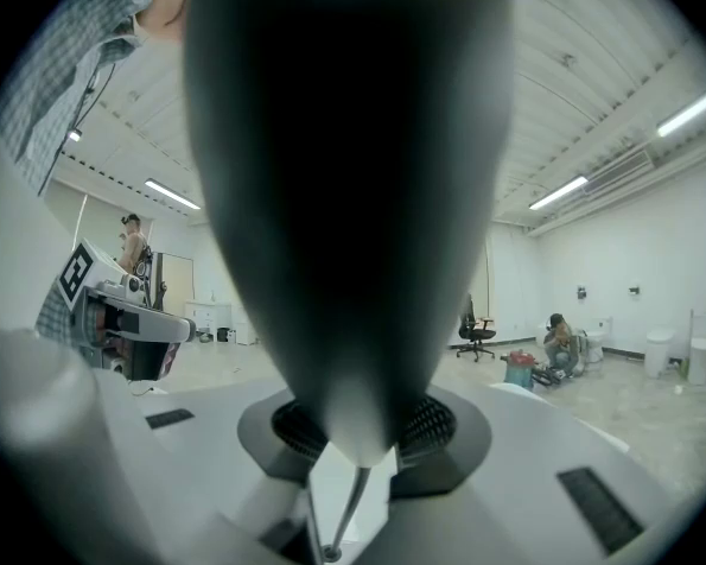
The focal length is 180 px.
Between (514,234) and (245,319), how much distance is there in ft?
21.87

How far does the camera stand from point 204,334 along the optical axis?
10.885 feet

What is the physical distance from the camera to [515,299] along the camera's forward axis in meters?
3.27

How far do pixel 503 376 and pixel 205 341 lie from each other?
216.47 inches

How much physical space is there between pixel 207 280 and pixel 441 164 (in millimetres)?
5515

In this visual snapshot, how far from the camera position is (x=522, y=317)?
3.16 m

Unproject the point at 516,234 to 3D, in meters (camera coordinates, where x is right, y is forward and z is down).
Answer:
(4.104, 3.373, -1.175)

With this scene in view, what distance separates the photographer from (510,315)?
128.67 inches

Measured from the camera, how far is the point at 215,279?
3.99 m

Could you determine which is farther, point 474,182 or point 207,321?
point 207,321

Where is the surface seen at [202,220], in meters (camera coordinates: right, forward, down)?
(-4.241, 4.028, -1.679)

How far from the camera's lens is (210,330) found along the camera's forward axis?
11.101ft

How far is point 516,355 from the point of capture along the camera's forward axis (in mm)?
1538

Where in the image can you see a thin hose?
(358, 483)

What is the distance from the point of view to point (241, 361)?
2.61m

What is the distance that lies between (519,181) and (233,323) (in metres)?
6.63

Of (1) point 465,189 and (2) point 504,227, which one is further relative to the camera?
(2) point 504,227
